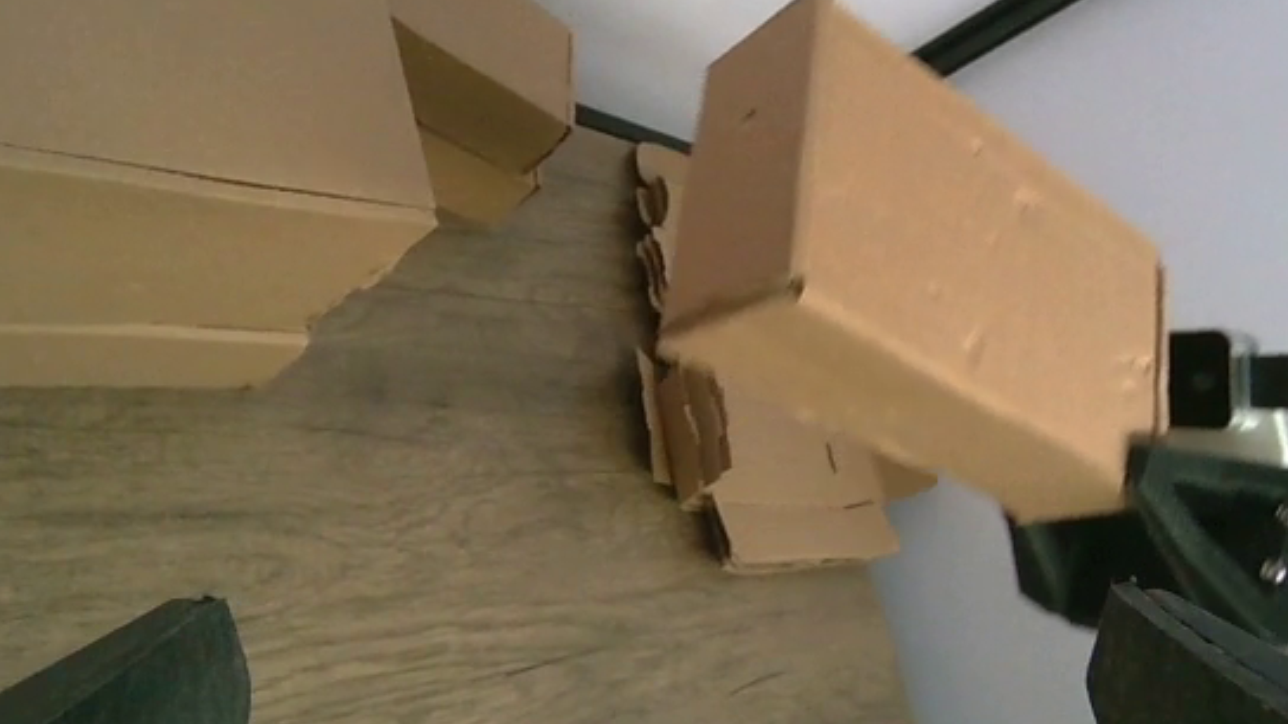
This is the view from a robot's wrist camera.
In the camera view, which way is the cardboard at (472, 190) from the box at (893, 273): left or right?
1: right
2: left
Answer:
2
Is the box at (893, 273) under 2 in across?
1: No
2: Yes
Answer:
1
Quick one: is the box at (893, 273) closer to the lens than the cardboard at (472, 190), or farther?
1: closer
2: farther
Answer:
1
